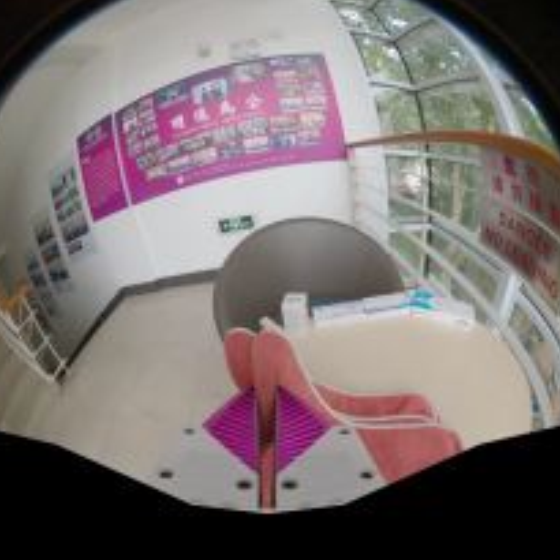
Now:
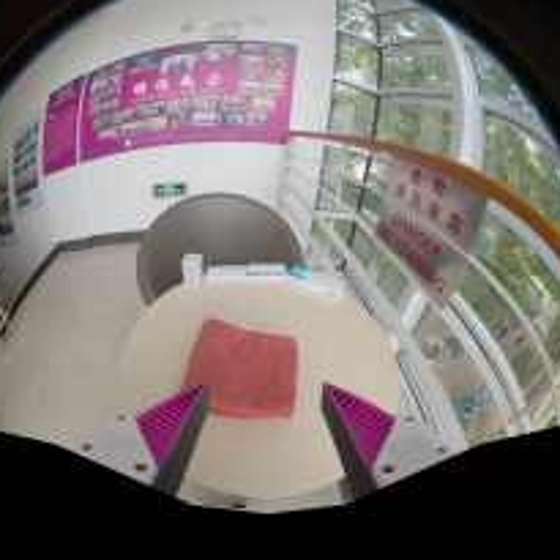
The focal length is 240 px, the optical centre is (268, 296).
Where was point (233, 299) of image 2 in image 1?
[356, 347]
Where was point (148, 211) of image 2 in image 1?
[217, 248]
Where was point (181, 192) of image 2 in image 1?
[249, 225]
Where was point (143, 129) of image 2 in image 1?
[194, 164]
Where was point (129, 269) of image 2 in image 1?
[204, 310]
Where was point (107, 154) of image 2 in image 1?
[161, 193]
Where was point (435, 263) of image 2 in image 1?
[548, 264]
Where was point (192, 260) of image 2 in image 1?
[295, 302]
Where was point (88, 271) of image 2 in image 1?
[159, 315]
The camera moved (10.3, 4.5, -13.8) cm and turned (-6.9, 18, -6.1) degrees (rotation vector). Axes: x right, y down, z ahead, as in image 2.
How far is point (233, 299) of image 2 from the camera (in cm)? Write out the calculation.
In image 1: (356, 347)
Lens distortion: too large to triangulate
Depth ≈ 58.9 cm
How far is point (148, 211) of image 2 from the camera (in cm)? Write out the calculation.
In image 1: (217, 248)
Lens distortion: too large to triangulate
Depth ≈ 220.6 cm
